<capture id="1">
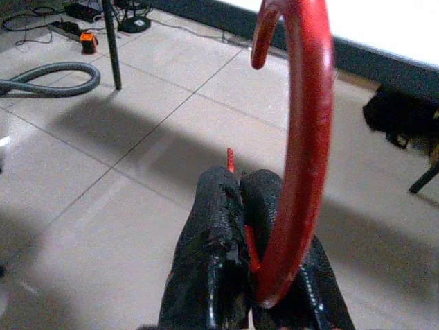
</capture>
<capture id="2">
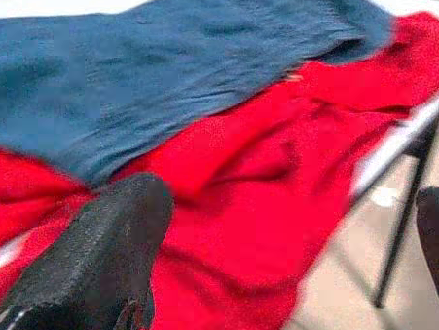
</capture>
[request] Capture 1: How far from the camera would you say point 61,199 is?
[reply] 945 mm.
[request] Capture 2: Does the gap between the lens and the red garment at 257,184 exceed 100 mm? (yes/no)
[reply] Yes.
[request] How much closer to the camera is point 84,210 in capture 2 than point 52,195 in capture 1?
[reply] 872 mm.
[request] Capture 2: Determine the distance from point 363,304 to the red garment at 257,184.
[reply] 836 mm.
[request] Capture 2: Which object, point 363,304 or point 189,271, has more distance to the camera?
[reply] Point 363,304.
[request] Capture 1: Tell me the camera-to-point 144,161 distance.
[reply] 1066 mm.
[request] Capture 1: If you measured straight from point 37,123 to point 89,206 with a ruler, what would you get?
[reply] 494 mm.
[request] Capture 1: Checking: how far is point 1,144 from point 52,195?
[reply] 342 mm.
